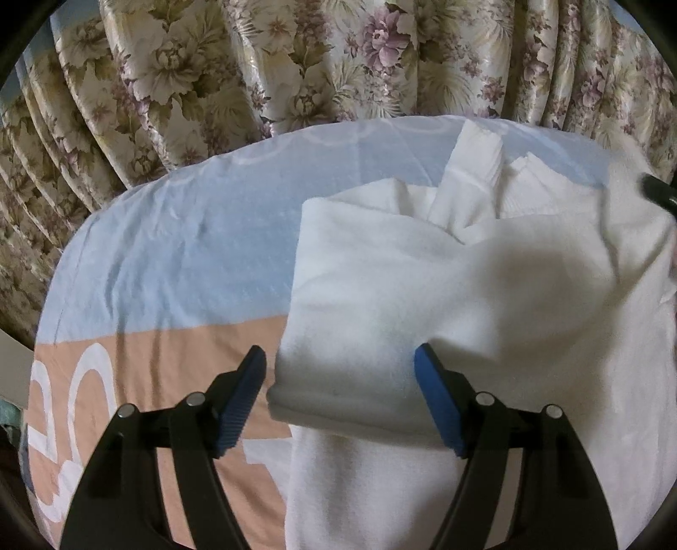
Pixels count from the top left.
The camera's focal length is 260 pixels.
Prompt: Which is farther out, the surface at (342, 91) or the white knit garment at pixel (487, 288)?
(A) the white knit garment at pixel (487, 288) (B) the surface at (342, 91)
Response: B

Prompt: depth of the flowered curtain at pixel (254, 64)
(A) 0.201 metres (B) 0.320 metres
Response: B

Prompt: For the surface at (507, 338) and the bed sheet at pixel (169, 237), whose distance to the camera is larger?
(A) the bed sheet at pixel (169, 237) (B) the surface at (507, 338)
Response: A

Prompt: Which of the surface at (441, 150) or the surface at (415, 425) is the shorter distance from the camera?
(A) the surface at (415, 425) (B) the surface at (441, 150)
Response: A

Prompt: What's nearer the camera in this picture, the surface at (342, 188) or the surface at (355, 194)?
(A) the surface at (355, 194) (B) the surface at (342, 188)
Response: A

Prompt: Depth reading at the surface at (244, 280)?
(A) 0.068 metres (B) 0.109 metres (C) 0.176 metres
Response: C

